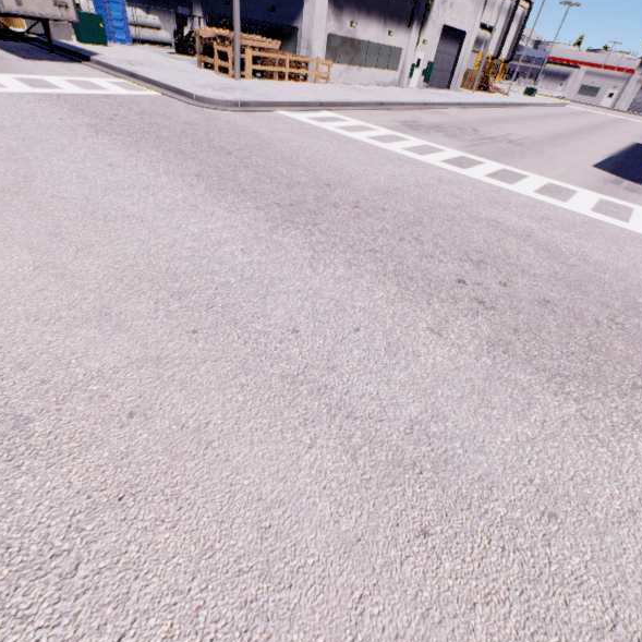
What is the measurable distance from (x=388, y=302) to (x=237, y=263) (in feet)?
6.44

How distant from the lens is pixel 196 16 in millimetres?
23305

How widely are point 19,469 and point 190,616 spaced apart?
142cm

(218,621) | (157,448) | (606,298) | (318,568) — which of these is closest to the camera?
(218,621)

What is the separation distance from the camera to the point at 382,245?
17.8 ft

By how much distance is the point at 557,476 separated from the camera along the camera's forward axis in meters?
2.65

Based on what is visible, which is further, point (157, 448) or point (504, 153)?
point (504, 153)

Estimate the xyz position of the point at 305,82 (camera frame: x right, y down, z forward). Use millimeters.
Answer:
(-865, -13675, 20173)

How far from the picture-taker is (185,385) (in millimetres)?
2868

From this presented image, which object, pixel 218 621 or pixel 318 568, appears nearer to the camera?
pixel 218 621

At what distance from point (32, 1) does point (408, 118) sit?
1552 cm

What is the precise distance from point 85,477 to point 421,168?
993 centimetres

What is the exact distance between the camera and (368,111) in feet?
54.6

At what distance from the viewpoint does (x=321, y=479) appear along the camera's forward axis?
240 cm

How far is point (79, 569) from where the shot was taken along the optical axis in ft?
6.06

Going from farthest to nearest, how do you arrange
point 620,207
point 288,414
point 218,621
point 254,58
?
point 254,58, point 620,207, point 288,414, point 218,621

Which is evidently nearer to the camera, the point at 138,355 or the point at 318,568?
the point at 318,568

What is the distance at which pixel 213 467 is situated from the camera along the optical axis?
2367 millimetres

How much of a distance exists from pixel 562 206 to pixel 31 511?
10796 mm

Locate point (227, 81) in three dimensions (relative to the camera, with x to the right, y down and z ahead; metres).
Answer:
(-4.22, -10.82, 15.94)

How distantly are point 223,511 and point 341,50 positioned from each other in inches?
1104

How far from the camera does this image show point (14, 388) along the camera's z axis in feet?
8.66

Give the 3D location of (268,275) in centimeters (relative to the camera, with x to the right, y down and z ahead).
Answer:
(-64, -56, 433)
